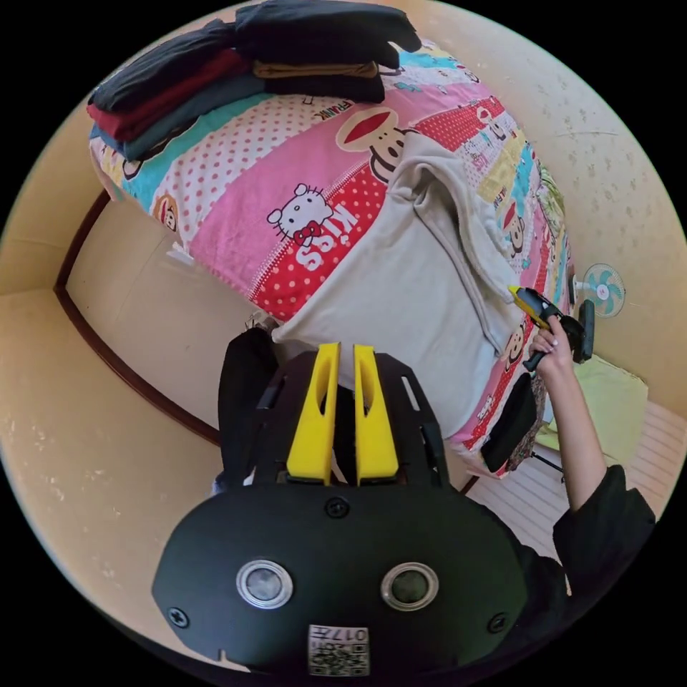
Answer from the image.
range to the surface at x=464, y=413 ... 401 mm
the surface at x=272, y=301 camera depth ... 243 mm
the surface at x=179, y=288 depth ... 607 mm
